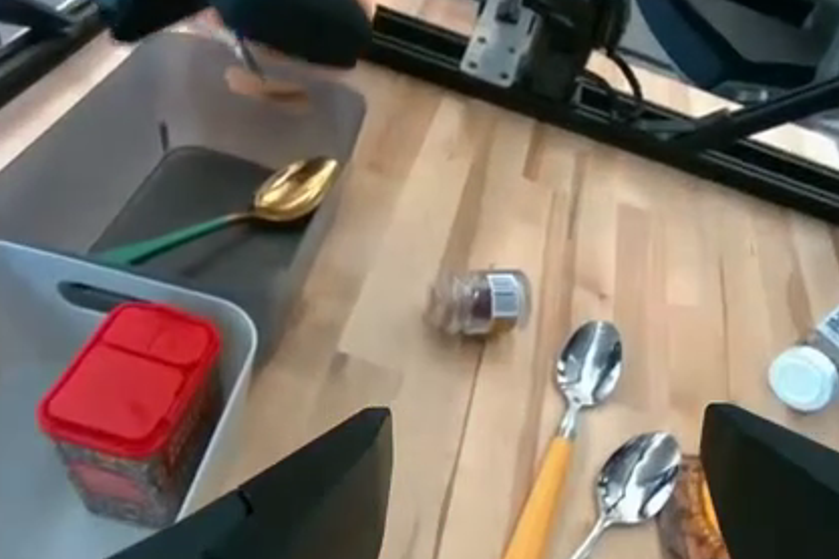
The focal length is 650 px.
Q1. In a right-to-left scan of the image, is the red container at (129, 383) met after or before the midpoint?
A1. after

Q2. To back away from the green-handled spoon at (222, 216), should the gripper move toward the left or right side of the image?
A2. right

